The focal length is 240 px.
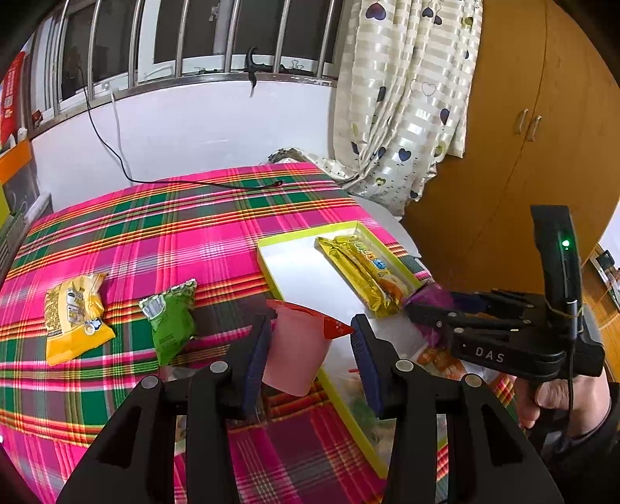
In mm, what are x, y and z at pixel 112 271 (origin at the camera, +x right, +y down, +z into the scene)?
(-265, 14, 243)

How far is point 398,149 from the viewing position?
0.723 metres

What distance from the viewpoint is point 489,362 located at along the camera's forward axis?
105 millimetres

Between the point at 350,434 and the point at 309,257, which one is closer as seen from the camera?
the point at 350,434

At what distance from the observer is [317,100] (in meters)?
0.629

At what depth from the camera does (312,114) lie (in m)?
0.659

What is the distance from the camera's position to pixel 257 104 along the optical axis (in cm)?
57.5

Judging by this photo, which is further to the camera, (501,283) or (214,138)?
(501,283)

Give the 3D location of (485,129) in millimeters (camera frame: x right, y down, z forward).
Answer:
(642, -475, 584)

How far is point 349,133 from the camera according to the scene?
0.631m

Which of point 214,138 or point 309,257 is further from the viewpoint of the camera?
point 214,138

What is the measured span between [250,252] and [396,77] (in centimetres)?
67.5

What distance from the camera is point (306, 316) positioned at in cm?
11.1

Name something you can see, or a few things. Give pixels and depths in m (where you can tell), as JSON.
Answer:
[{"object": "thin black cable", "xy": [241, 187]}, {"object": "small green crinkly snack bag", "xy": [171, 321], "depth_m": 0.182}, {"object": "yellow snack bag", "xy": [73, 314]}, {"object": "red foil lid", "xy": [336, 328], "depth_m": 0.110}]

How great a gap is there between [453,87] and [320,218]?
29.11 inches

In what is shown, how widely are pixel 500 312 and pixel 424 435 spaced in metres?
0.189

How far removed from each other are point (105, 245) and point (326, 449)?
0.395 meters

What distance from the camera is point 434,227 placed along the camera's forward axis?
936mm
